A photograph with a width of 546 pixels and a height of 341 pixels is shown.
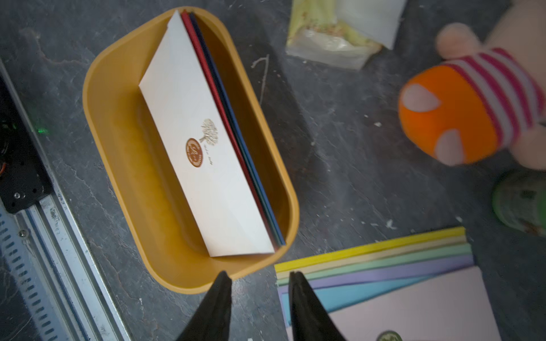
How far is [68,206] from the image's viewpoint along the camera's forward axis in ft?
0.897

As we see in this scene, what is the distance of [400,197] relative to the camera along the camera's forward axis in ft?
0.743

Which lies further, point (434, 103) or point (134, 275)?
point (134, 275)

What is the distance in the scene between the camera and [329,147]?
233mm

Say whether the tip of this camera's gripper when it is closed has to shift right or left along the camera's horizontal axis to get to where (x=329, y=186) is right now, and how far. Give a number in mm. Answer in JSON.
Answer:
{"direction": "right", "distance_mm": 80}

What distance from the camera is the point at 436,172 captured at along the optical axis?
22.2 cm

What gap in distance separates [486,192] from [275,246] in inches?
9.89

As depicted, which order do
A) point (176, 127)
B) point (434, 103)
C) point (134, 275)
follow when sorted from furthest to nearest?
1. point (134, 275)
2. point (176, 127)
3. point (434, 103)

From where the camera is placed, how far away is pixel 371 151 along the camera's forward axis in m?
0.228

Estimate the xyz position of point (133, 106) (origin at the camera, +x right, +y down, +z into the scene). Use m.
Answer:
(-0.163, -0.075, 0.240)

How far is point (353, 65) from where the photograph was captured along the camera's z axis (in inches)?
8.57

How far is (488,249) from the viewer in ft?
0.717

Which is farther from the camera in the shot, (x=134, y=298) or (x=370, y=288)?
(x=134, y=298)

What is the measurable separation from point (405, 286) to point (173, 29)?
1.181 ft

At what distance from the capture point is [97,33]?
263mm

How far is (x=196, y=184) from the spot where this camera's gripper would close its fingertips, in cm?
14.6

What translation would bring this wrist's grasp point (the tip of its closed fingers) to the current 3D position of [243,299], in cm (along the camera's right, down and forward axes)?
(-2.7, 10.5, 15.3)

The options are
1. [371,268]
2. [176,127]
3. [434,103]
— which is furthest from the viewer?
[371,268]

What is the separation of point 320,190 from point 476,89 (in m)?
0.157

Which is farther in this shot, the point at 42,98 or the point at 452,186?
the point at 42,98

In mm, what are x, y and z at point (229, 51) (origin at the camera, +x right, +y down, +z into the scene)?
(-32, -102, 176)

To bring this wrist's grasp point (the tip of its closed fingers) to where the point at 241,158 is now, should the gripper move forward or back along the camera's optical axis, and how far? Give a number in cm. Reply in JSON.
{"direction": "forward", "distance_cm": 7.6}

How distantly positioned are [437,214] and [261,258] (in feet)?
0.695

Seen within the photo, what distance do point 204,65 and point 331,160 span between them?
167 mm

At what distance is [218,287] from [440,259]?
0.270 m

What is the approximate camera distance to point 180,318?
0.850ft

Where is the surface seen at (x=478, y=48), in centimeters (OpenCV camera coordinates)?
(18.8, -9.9, 16.7)
